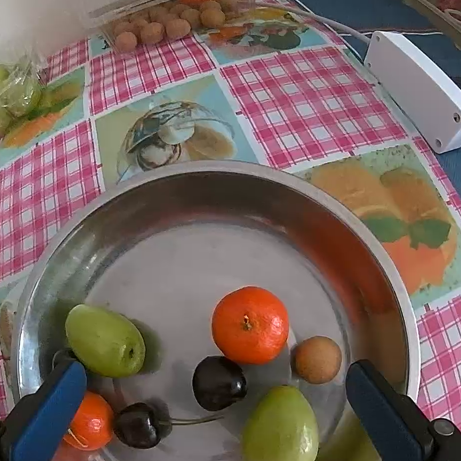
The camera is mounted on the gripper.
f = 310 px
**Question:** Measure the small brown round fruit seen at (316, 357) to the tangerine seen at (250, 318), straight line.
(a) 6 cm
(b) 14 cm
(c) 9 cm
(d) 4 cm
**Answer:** (d) 4 cm

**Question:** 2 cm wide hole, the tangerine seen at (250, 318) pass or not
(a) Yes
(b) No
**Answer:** (b) No

